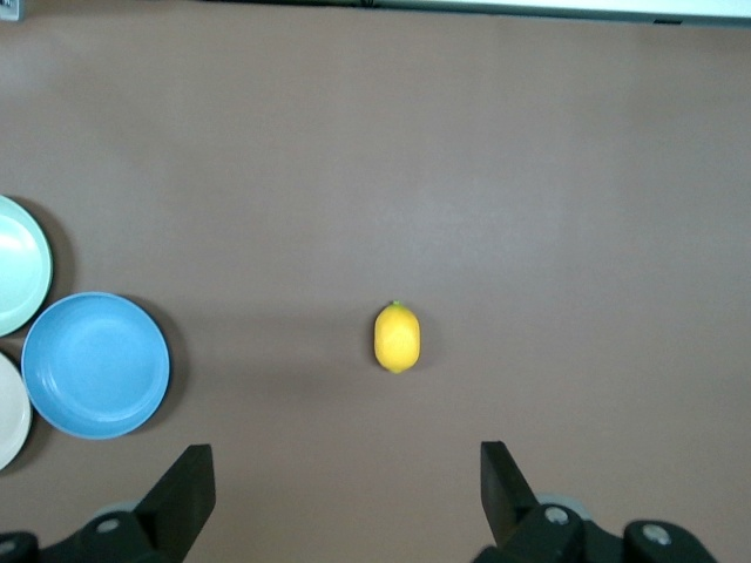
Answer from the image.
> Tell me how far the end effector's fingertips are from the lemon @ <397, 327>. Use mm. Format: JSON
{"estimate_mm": 399}
